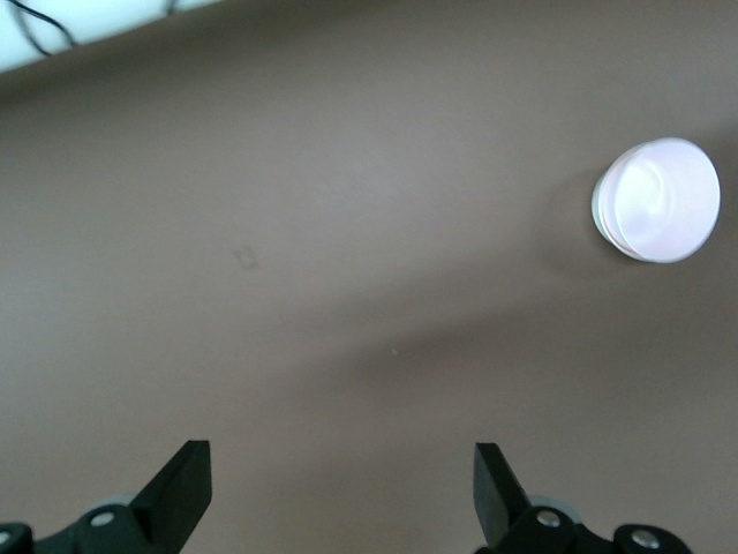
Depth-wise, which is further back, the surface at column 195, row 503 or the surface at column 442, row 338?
surface at column 442, row 338
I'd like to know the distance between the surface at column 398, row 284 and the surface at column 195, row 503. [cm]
40.1
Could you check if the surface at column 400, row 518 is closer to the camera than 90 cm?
yes
